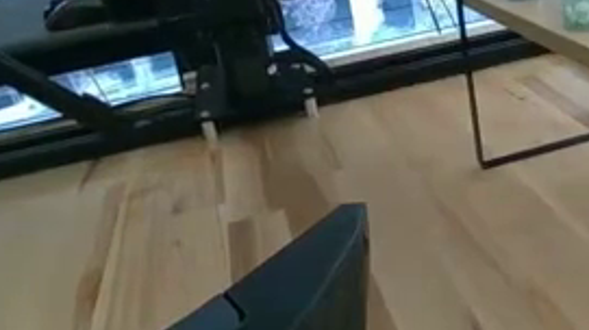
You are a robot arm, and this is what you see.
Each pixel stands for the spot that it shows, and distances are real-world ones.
* **line length the spot at (572, 202) to the spot at (274, 168):** 27.4 centimetres.
* **line length the spot at (492, 7) to the spot at (281, 109):** 36.2 centimetres.
* **line length the spot at (70, 281) to the spot at (527, 278):** 31.8 centimetres.
* **measured depth of the spot at (572, 202):** 47.9 centimetres.
* **the spot at (281, 109) depth:** 77.4 centimetres.
